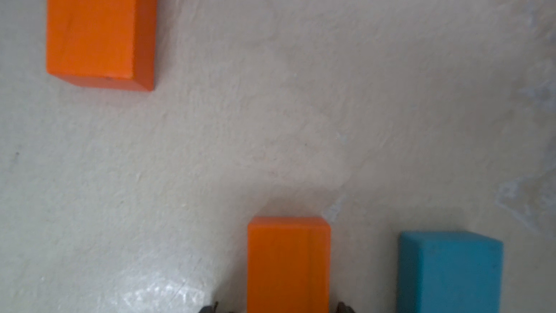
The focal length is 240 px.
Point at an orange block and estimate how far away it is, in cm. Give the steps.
Pixel: (287, 242)
Opposite edges: (247, 311), (328, 312)
Span in the image = √((328 − 247)² + (312 − 311)²) = 81 px
Real span ≈ 2.7 cm
Distance from the camera = focal length × real span ÷ span in the image = 240 × 2.7 ÷ 81 = 8.0 cm
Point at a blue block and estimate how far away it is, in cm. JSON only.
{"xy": [450, 265], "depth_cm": 8.4}
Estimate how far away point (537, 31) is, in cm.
9.3
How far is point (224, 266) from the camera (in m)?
0.097
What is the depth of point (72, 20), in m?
0.078
